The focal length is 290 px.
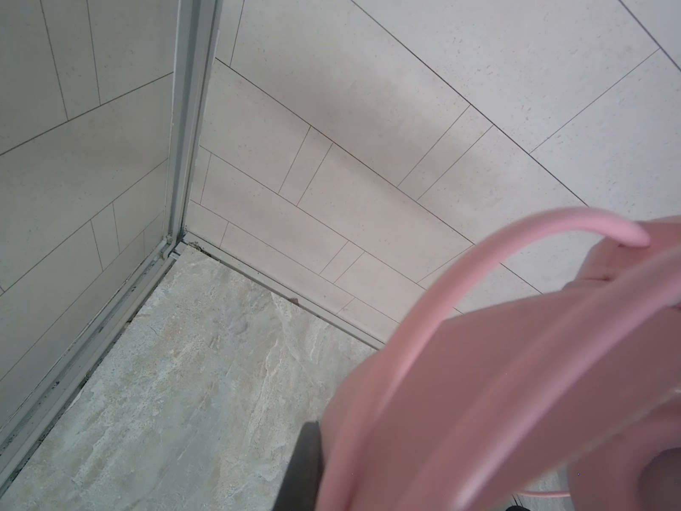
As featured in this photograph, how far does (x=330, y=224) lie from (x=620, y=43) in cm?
37.9

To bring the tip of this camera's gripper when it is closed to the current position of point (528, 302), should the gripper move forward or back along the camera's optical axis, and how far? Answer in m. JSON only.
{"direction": "back", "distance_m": 0.017}

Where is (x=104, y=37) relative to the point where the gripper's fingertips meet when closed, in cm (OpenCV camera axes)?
(-20.0, -23.5, 15.6)

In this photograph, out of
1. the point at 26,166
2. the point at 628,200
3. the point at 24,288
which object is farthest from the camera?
the point at 628,200

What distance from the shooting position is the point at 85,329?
0.430 m

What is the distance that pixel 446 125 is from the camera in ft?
1.226

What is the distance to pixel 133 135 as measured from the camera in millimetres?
342

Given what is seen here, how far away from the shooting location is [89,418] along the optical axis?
35.5cm

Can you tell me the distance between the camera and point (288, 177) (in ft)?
1.539

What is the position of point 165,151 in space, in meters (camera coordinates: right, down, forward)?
(-0.271, -0.149, 0.429)

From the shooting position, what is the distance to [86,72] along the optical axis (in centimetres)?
24.3

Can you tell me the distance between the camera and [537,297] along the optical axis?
0.074 metres

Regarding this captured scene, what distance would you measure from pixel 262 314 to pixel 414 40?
477 mm

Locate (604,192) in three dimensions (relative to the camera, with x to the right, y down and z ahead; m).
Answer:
(0.330, -0.072, 0.390)

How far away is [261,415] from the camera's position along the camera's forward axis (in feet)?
1.565

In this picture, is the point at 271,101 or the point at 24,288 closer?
the point at 24,288

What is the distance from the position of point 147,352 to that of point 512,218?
595 millimetres

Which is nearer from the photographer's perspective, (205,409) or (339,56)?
(339,56)

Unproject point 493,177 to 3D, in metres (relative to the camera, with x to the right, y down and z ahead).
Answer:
(0.203, -0.096, 0.406)

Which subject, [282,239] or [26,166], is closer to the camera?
[26,166]

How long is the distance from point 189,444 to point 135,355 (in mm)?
155

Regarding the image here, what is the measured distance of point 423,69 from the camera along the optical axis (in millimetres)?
339

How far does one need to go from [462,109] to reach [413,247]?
217mm

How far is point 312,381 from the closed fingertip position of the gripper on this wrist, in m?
0.505

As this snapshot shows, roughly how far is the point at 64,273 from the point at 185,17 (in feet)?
1.045

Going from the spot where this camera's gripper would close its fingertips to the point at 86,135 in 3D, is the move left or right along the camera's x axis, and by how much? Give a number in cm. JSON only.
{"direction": "left", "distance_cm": 24.7}

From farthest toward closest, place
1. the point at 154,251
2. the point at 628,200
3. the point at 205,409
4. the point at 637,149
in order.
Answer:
the point at 154,251
the point at 205,409
the point at 628,200
the point at 637,149
